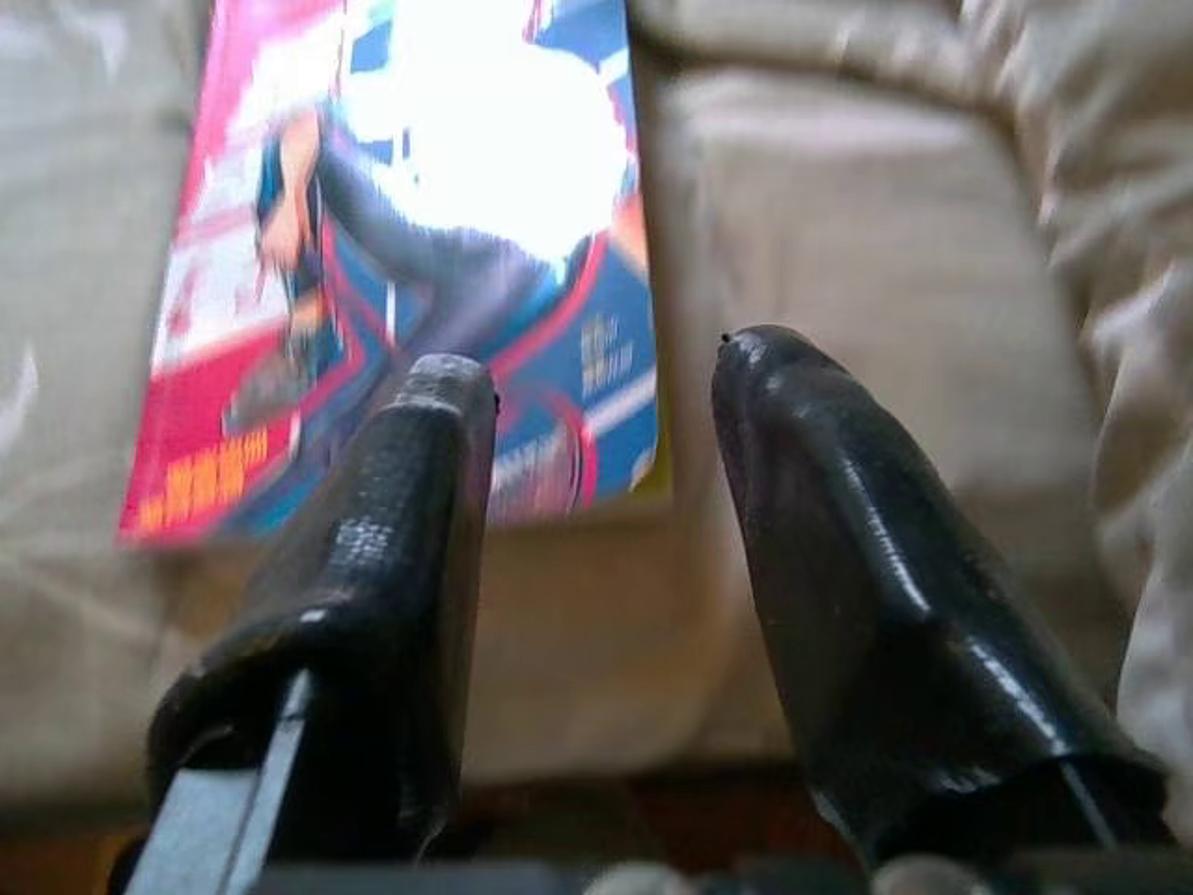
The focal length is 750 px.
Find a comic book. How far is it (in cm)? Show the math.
Position in the image: (412, 185)
Edges: (166, 272), (645, 272)
Size in pixels = 645 - 166 = 479 px
Physical size ≈ 14.3 cm
Depth = focal length · physical size / size in pixels = 750 · 14.3 / 479 = 22.4 cm
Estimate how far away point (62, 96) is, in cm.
25.0
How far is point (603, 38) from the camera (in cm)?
23.9
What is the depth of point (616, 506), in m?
0.187
